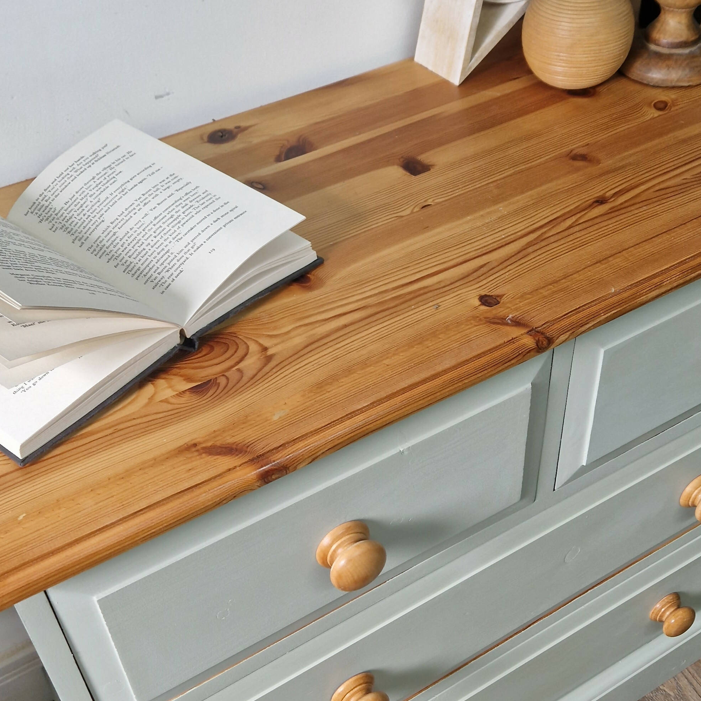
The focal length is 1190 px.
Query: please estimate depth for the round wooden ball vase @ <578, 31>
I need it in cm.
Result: About 92.0 cm.
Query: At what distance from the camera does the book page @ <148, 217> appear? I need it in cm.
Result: About 77.4 cm.
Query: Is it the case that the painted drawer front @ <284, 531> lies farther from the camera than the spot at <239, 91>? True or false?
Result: False.
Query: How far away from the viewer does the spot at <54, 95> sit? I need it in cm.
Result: About 88.0 cm.
